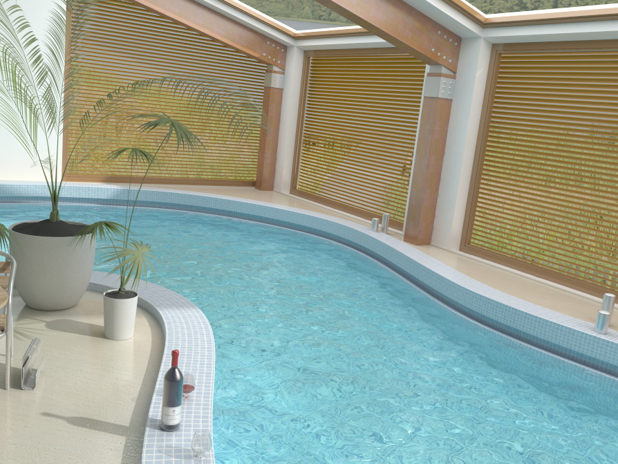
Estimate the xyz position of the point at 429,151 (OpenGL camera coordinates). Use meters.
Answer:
(1.77, 1.18, -8.95)

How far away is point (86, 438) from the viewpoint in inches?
128

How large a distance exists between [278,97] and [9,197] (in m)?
5.61

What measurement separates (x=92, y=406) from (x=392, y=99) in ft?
27.6

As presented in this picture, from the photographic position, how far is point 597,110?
7.60 m

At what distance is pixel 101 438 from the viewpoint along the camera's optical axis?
3254 millimetres

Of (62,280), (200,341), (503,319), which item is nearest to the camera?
(200,341)

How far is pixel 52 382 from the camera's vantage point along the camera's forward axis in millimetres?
3800

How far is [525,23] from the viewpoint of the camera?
25.6ft

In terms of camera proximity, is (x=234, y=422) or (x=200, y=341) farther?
(x=200, y=341)

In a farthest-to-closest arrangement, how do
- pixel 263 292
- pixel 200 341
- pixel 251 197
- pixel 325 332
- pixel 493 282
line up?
pixel 251 197
pixel 493 282
pixel 263 292
pixel 325 332
pixel 200 341

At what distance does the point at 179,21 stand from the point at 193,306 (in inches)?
314

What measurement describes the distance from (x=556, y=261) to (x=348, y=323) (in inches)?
425

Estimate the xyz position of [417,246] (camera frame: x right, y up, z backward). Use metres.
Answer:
(1.62, -0.22, -9.17)

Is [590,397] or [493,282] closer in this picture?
[590,397]

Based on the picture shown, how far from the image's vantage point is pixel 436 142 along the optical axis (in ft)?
29.5

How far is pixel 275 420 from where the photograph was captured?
414 centimetres

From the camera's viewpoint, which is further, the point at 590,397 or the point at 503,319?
the point at 503,319

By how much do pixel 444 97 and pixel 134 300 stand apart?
19.4ft

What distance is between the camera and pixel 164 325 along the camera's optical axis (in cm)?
474

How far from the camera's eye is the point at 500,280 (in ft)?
25.1

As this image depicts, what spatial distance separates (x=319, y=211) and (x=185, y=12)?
4502mm

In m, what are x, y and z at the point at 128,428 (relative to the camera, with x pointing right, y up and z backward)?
(-0.99, -1.08, -3.38)
